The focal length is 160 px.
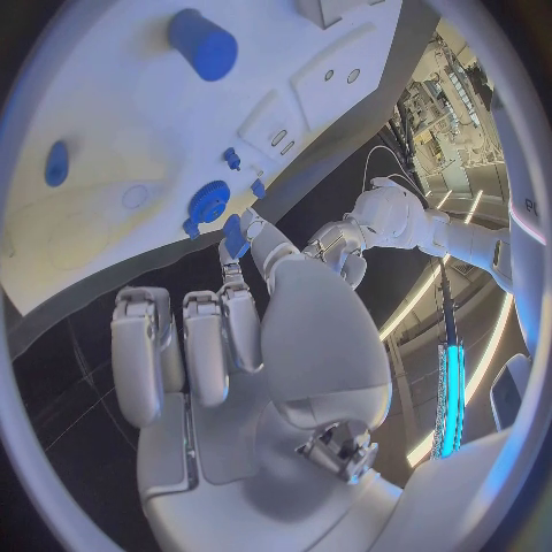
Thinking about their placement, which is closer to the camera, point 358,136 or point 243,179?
point 243,179

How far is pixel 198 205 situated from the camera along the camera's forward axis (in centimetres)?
17.4

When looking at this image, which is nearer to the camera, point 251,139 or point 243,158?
point 251,139

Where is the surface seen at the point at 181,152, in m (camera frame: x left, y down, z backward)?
(0.077, -0.085, -0.105)

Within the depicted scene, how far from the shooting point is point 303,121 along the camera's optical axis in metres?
0.171

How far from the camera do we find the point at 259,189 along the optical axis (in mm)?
253

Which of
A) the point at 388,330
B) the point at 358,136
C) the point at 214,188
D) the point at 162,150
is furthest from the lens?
the point at 388,330

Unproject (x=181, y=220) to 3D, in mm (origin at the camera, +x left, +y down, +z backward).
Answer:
(125, -62, -191)

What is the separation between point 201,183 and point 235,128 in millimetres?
68

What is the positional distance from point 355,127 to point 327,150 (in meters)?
0.094

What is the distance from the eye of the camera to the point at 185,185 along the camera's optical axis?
14.5 centimetres

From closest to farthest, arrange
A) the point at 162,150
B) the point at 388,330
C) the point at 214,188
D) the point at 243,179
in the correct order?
1. the point at 162,150
2. the point at 214,188
3. the point at 243,179
4. the point at 388,330

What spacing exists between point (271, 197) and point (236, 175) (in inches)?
8.37

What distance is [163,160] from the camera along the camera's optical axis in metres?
0.097

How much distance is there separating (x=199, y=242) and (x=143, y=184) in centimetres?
21.1

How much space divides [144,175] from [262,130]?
0.409ft

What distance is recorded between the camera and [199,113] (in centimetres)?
8.5

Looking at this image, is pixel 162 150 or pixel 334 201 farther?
pixel 334 201

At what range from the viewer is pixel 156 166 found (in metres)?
0.096

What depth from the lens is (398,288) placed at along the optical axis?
103.3 centimetres

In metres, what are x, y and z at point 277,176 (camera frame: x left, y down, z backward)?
(-0.015, -0.167, -0.301)

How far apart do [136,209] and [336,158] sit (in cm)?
55.7

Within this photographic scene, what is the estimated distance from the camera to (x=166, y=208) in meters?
0.149
